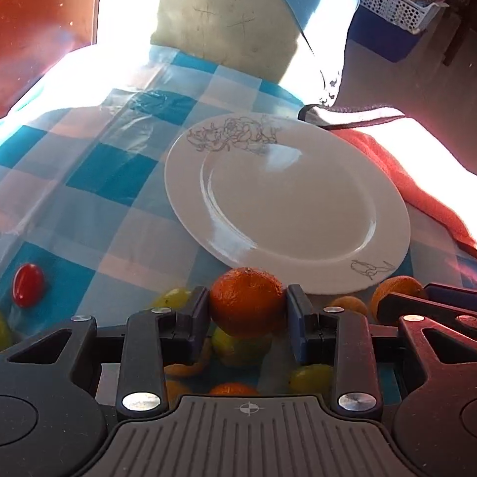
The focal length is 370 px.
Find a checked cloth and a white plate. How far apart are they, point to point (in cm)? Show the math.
Checked cloth: pixel (92, 180), depth: about 26.1 cm
White plate: pixel (290, 204), depth: about 29.0 cm
Difference in the image plane: about 15.2 cm
Depth difference = 29.0 - 26.1 = 2.9 cm
Straight-line distance = sqrt(difference in the image plane^2 + depth difference^2) = sqrt(15.2^2 + 2.9^2) = 15.5 cm
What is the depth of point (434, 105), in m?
1.446
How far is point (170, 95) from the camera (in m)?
0.370
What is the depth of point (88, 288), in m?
0.203
